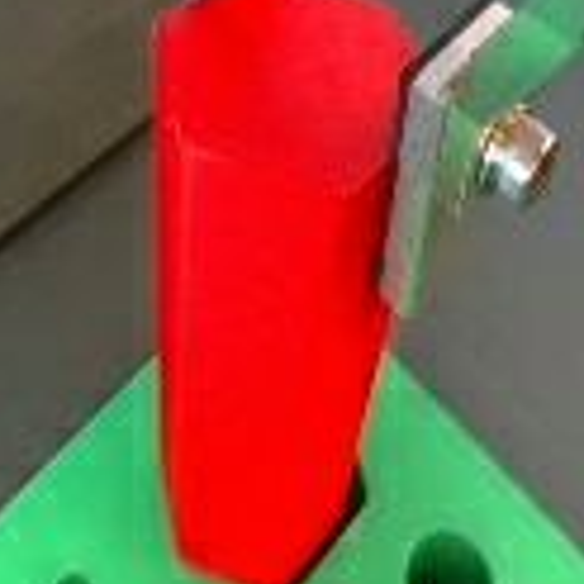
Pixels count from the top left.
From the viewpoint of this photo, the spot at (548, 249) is 11.9 inches away.
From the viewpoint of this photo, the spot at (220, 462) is 6.3 inches away.
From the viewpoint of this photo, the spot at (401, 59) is 5.4 inches away.
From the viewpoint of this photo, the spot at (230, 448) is 6.2 inches away.
